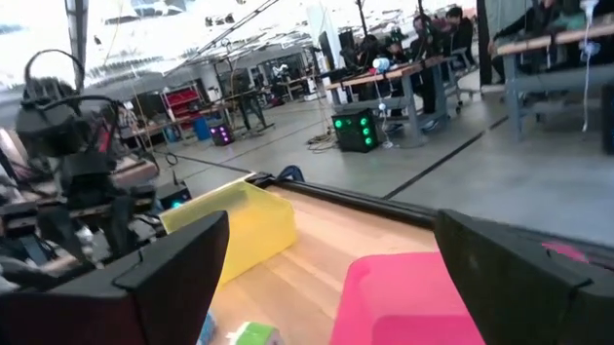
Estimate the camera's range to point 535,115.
313 centimeters
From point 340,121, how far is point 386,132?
56 centimeters
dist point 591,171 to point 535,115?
132 centimeters
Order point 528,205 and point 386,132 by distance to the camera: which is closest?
Point 528,205
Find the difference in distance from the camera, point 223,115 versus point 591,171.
372 centimeters
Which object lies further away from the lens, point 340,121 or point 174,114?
Point 174,114
